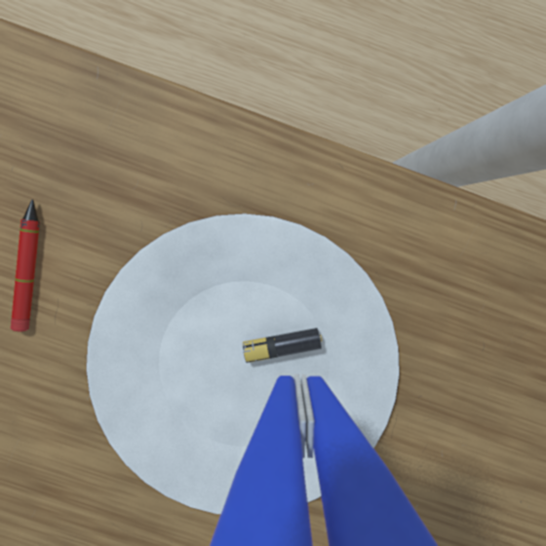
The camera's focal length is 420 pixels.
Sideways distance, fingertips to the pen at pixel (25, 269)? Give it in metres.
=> left: 0.168 m
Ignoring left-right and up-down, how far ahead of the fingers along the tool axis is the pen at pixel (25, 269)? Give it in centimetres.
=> 11.3 cm
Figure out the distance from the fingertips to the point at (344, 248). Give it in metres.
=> 0.138 m
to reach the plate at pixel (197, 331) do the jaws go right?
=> no
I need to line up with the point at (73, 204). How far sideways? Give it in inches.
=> left: 5.5 in
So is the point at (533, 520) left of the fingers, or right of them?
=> right
